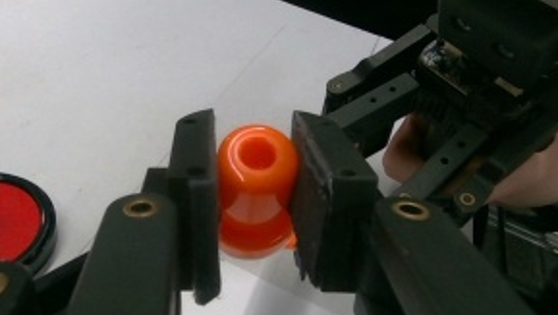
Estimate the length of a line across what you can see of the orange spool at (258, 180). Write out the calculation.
Actual size ≈ 3.3 cm
Endpoints: (258, 126), (258, 257)
Size in pixels = 257 − 126 = 131 px
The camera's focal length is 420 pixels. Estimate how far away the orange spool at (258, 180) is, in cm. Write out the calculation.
Depth = focal length × actual size ÷ size in pixels = 420 × 3.3 ÷ 131 = 10.6 cm
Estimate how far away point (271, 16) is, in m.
0.44
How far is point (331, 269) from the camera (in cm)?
8.5
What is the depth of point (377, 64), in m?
0.19
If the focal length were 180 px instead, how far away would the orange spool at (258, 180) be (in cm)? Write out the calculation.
Depth = focal length × actual size ÷ size in pixels = 180 × 3.3 ÷ 131 = 4.5 cm
